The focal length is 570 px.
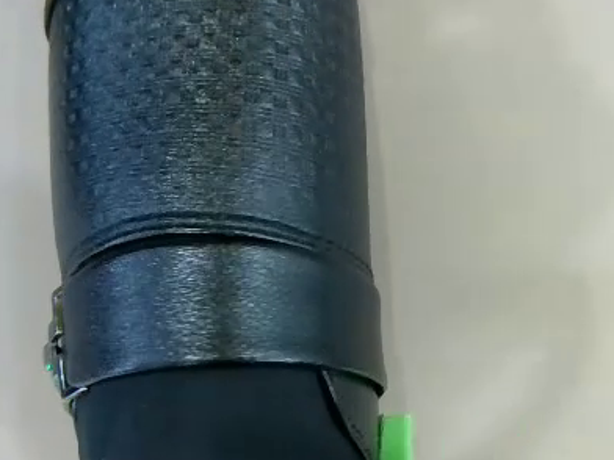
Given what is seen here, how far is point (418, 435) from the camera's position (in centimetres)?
20.3

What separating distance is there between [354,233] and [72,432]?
160 mm

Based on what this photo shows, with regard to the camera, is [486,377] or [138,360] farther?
[486,377]

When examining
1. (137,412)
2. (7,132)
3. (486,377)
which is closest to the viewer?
(137,412)

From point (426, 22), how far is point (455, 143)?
38mm

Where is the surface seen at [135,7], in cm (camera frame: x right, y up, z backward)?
(-3.6, 4.7, -10.9)

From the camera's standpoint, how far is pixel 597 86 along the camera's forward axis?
0.160 meters

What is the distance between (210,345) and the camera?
94mm

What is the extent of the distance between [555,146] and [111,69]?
0.430ft

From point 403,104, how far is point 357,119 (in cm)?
4.6

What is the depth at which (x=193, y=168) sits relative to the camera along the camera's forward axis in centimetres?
10.1

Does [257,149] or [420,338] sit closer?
[257,149]

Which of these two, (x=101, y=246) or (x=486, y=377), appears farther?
(x=486, y=377)

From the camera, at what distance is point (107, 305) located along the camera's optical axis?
0.320 ft

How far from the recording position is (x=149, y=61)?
10.5 cm

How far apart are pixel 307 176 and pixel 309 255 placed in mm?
16

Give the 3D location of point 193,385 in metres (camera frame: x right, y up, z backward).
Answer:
(-0.020, -0.026, -0.093)

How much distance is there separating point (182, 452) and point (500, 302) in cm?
13.0

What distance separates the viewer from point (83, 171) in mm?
105

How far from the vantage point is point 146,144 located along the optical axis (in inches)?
4.02

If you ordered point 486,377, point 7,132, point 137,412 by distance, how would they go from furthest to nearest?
point 486,377, point 7,132, point 137,412

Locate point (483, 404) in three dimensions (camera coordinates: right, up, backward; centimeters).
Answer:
(6.6, -6.5, -19.8)

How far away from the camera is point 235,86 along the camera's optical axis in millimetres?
105
